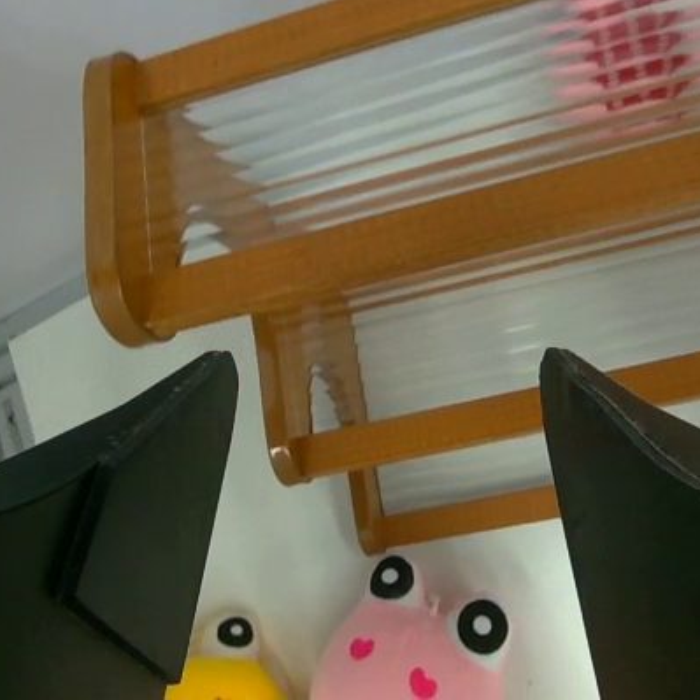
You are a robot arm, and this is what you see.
Operator: is the yellow toy near (225, 669) more right than the gripper fingers
Robot: Nope.
Operator: Is the pink stuffed toy near (400, 648) left or right of the gripper, and by how much? [cm]
Robot: Right 1.0 cm.
